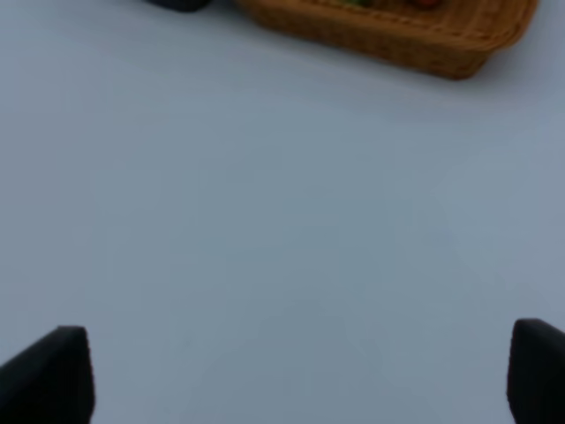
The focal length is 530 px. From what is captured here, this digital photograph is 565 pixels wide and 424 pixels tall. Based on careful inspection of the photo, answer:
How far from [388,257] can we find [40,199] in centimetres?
28.9

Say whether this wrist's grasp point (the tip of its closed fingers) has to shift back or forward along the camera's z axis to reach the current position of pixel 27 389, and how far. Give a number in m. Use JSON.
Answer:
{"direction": "back", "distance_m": 0.026}

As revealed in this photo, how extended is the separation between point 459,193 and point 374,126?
95mm

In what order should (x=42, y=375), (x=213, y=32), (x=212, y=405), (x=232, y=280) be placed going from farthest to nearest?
(x=213, y=32) → (x=232, y=280) → (x=212, y=405) → (x=42, y=375)

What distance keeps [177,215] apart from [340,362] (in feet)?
0.57

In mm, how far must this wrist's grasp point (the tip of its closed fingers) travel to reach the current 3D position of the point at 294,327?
254

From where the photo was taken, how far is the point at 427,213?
0.41 m

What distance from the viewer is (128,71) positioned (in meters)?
0.52

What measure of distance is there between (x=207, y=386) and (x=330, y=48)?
338 millimetres

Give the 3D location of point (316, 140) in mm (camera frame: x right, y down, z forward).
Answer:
(31, -66, 462)

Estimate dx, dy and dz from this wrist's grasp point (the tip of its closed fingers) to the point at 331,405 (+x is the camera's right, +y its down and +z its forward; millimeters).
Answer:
(27, 90, 220)

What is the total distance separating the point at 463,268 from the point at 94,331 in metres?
0.27

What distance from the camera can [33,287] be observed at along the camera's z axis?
0.40 metres

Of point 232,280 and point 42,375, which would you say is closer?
point 42,375

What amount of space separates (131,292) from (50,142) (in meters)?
0.18

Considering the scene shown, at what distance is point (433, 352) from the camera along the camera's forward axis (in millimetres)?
354

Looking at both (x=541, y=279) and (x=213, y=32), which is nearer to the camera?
(x=541, y=279)

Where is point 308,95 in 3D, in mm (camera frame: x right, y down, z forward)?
(25, -110, 491)

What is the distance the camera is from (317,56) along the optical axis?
51.8 cm

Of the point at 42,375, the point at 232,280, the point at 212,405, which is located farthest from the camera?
the point at 232,280

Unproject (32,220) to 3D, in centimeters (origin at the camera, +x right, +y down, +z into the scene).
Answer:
(-20.2, 0.4, 43.6)

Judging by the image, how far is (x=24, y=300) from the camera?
15.61 inches

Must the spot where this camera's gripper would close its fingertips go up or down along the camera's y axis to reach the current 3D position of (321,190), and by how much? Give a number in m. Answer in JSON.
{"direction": "up", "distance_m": 0.051}

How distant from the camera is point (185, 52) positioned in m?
0.53

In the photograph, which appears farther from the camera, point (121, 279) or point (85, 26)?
point (85, 26)

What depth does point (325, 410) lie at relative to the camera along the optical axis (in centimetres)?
33.9

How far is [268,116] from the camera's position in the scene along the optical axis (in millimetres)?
481
